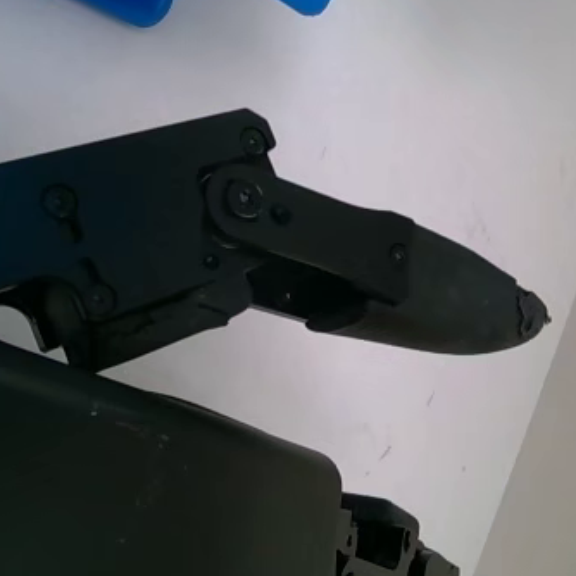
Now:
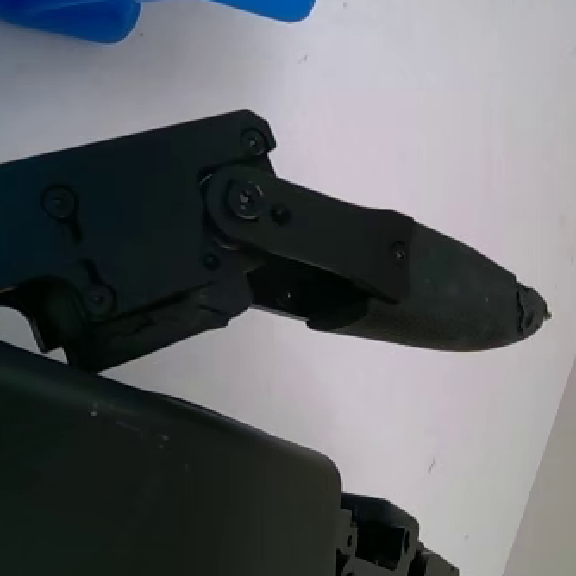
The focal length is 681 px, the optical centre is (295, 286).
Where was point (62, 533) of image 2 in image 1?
on the gripper
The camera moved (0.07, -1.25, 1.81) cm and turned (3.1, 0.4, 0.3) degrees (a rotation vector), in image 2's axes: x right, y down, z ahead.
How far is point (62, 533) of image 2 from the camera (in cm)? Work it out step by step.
Same point in image 1: it moves with the camera, so can't triangulate
Estimated depth ~ 6.3 cm
